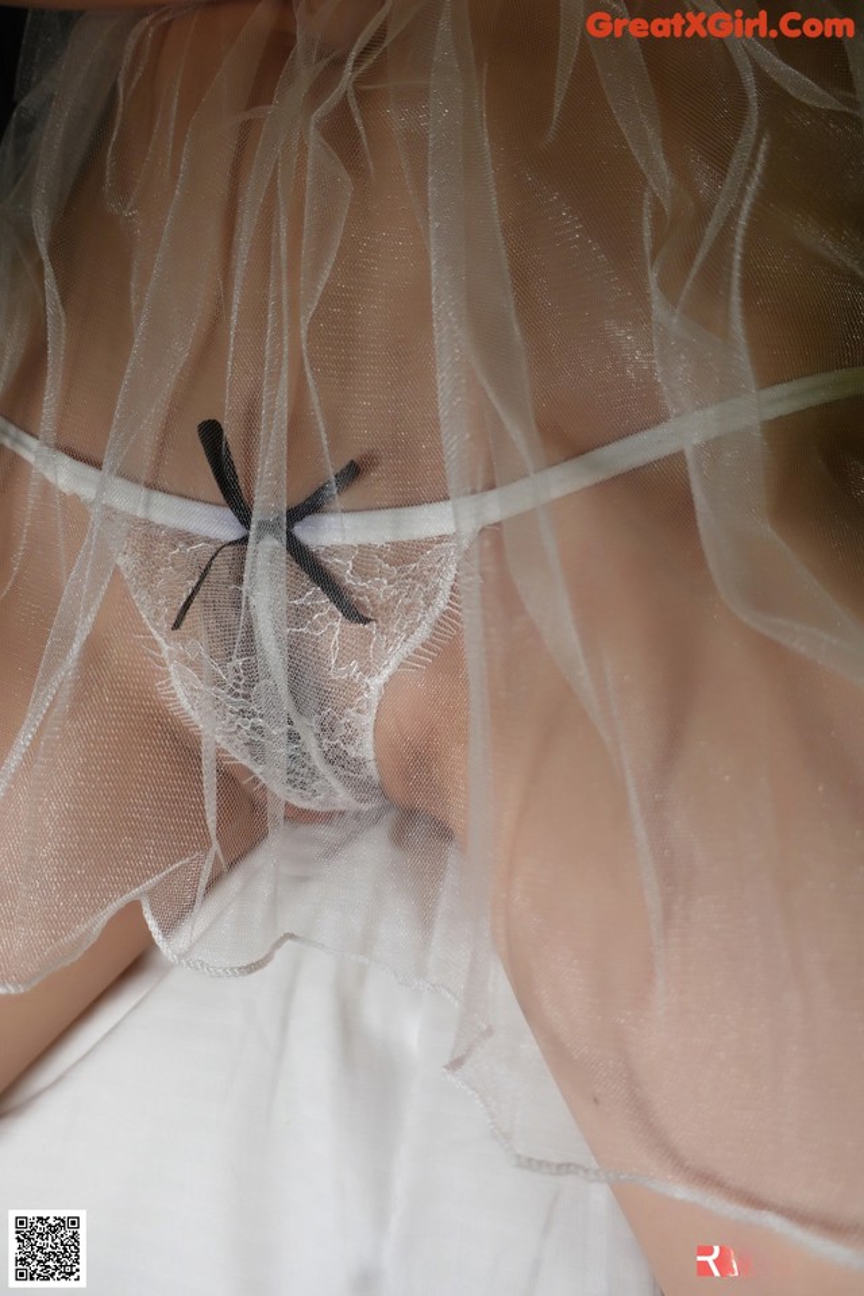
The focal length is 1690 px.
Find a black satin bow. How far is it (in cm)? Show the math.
Pixel: (290, 521)
Edge pixels: (199, 424), (366, 624)
Size in the image = √((366 - 199)² + (624 - 424)²) = 261 px
True size ≈ 7.0 cm
Distance from the camera = focal length · true size / size in the image = 1690 · 7.0 / 261 = 45.3 cm
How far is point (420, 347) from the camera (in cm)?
43.4
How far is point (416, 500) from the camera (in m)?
0.44
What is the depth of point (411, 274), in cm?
43.3
